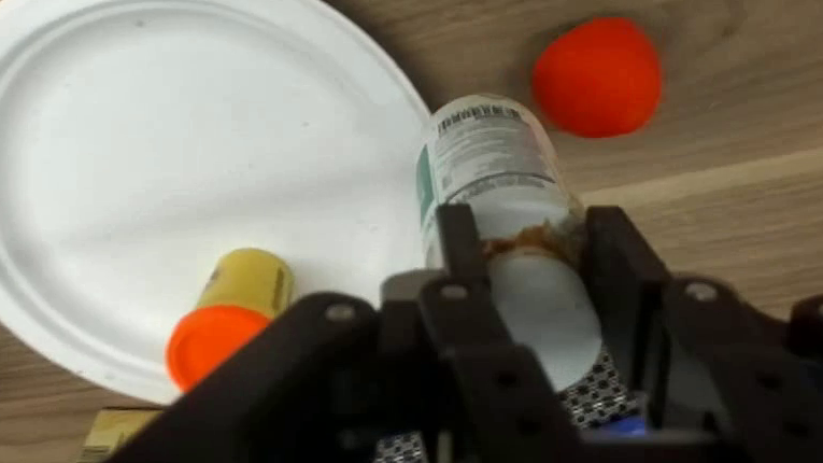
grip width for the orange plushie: 5 centimeters
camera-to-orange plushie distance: 28 centimeters
